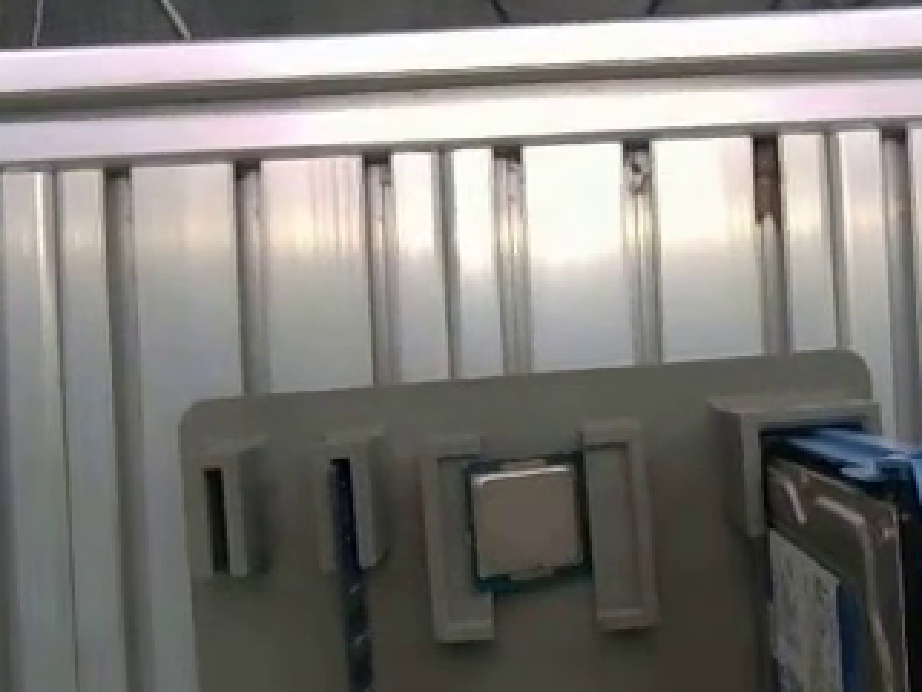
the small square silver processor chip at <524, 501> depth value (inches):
13
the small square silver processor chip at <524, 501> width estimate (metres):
0.03
